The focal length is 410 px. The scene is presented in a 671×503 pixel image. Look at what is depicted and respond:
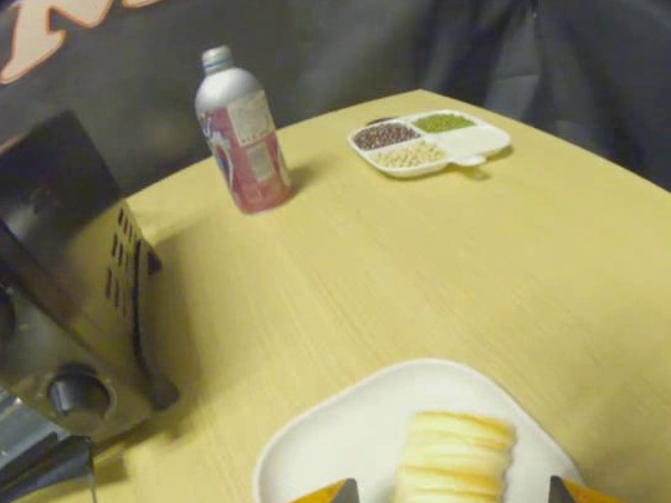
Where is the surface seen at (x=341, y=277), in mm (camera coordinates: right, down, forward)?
(4, 20, 281)

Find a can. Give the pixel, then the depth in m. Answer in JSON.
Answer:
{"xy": [240, 132], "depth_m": 0.362}

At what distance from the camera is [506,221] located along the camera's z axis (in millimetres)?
294

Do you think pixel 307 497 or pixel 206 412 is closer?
pixel 307 497

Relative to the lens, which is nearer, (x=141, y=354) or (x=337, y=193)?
(x=141, y=354)

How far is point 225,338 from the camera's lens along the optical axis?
26.5 centimetres

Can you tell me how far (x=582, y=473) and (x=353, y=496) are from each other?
0.11 meters

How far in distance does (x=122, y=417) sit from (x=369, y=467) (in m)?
0.14

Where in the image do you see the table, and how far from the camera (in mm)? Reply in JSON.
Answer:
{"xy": [604, 280], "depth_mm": 227}

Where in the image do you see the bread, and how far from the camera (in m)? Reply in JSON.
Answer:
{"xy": [450, 498], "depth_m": 0.134}

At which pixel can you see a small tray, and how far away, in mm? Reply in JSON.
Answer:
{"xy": [479, 140], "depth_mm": 402}

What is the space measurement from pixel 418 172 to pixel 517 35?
68.0cm

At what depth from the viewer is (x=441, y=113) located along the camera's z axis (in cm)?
48.3

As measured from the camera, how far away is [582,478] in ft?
0.44

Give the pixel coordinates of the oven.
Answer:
(9,330)

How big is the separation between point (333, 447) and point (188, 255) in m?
0.26

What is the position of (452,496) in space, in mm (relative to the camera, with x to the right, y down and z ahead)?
(43, 116, 134)

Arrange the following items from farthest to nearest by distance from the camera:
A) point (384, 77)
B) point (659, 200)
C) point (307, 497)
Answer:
point (384, 77) > point (659, 200) > point (307, 497)

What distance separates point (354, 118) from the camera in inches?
22.99

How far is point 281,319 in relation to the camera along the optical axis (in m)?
0.26

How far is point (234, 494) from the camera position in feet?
0.57

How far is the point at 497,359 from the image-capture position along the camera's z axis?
201 mm

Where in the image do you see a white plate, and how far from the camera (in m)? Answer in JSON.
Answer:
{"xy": [305, 453], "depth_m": 0.180}
